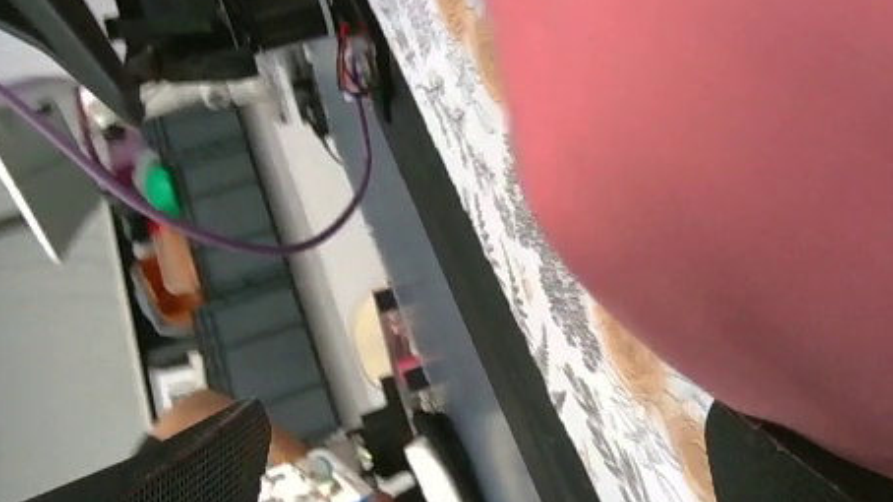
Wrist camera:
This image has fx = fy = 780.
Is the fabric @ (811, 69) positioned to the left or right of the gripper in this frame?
right
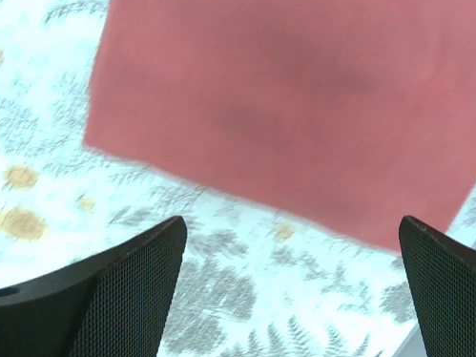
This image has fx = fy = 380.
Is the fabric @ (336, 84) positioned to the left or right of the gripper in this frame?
right
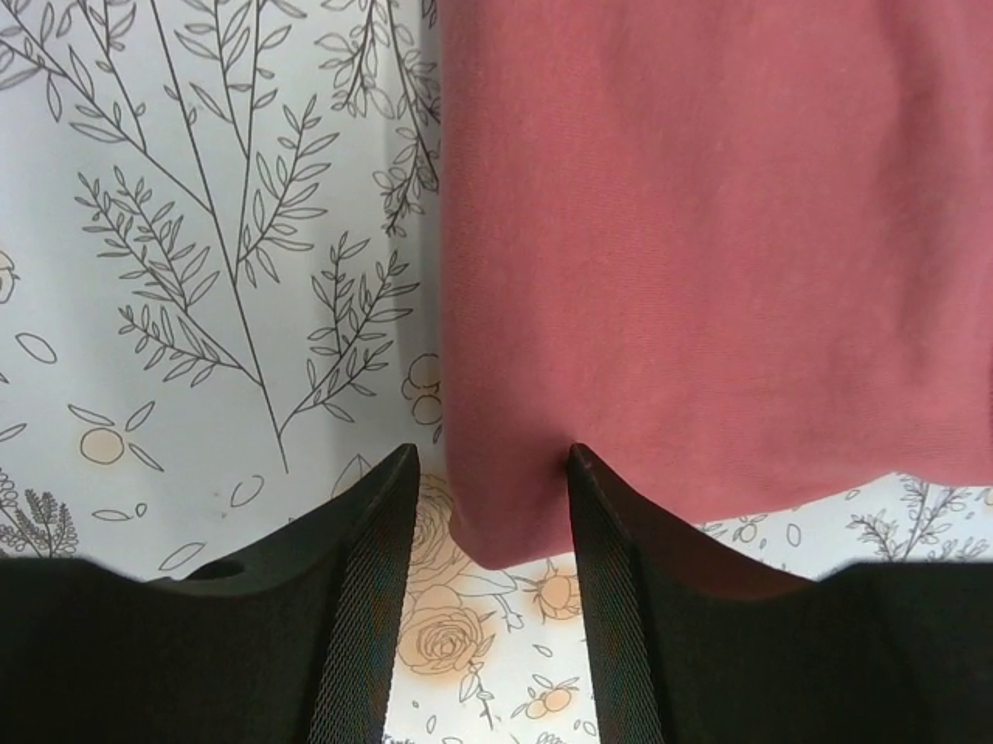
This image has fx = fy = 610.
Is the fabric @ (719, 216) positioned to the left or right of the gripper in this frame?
right
